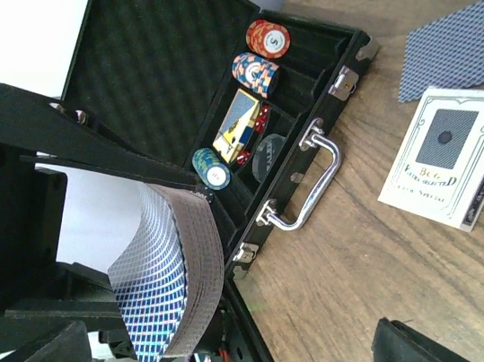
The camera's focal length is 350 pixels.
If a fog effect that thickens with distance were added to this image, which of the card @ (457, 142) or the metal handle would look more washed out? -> The metal handle.
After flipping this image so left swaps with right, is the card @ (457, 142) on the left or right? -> Left.
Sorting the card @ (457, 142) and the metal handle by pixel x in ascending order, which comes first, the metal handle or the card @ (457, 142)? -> The metal handle.
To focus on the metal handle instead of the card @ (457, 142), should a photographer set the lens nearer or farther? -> Farther.
